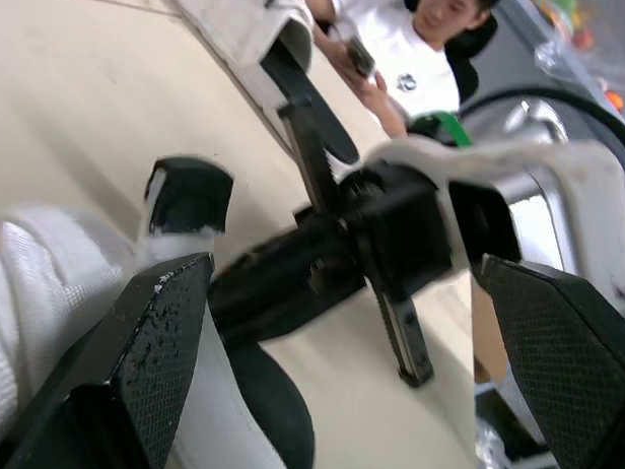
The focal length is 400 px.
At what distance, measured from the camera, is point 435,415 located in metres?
0.257

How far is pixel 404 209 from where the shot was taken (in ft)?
0.445

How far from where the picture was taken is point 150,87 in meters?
0.236

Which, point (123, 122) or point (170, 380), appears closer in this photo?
point (170, 380)

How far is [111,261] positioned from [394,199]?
0.089 meters

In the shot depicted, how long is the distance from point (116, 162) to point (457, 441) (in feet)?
0.864

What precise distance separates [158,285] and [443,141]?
0.134 metres

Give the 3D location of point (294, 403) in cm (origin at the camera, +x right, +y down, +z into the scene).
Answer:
(-0.7, 6.4, 15.0)

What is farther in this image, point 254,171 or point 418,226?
point 254,171

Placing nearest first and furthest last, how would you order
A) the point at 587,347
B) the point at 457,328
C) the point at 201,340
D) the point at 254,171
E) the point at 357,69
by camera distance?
1. the point at 587,347
2. the point at 201,340
3. the point at 254,171
4. the point at 457,328
5. the point at 357,69

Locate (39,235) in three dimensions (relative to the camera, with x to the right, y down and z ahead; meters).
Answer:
(-0.059, 0.000, 0.085)

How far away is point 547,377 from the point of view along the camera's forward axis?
0.076 m

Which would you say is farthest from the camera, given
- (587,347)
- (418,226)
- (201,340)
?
(418,226)

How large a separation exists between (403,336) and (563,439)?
0.077 metres

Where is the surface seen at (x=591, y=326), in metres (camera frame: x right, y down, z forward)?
(0.046, 0.015, 0.065)

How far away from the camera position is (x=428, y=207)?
138 mm

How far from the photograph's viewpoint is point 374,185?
5.98 inches

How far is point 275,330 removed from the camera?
130mm

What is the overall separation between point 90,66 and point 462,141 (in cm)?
19.0

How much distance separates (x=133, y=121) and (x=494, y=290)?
0.190 meters

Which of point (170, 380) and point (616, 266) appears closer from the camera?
point (170, 380)

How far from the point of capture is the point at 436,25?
983mm

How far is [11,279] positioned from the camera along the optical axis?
0.078m
